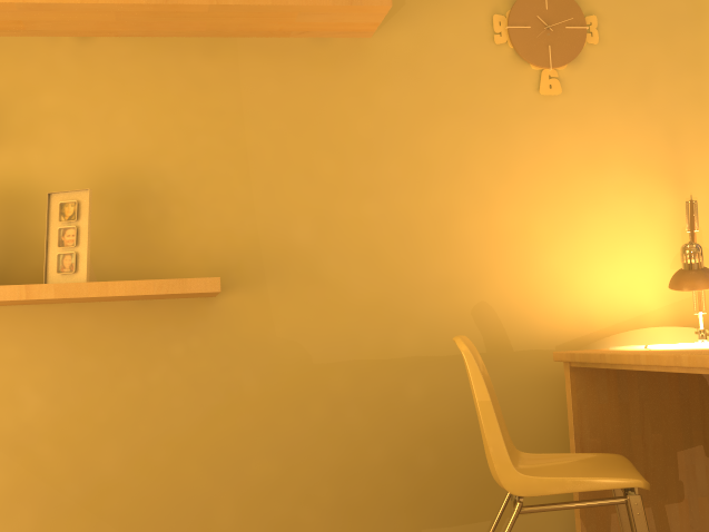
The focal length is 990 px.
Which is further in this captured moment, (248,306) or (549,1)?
(549,1)

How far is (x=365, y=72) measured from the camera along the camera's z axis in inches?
122

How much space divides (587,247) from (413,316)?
619 mm

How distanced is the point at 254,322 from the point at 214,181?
442mm

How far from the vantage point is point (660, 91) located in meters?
3.29

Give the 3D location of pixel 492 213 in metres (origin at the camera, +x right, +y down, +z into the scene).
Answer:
(0.44, -0.17, 3.14)

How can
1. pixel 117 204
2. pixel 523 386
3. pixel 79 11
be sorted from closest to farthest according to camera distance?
pixel 79 11
pixel 117 204
pixel 523 386

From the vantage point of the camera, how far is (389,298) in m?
3.06

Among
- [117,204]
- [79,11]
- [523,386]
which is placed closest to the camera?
[79,11]

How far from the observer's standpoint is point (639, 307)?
10.5 feet

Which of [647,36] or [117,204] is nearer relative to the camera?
[117,204]

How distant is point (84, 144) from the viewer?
115 inches

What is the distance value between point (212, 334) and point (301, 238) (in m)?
0.40

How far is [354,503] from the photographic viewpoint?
299 cm

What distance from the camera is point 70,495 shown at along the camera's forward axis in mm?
2838

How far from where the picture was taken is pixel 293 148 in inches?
120

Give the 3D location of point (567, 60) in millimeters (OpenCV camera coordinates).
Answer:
(692, -669, 3209)

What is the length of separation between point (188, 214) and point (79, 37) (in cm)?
63

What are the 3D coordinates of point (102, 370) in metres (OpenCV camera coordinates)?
(-0.74, 0.30, 2.88)

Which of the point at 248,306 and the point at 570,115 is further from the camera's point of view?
the point at 570,115

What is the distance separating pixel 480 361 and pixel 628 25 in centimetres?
133

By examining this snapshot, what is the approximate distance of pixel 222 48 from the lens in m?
3.02

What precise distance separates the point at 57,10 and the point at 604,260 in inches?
72.5
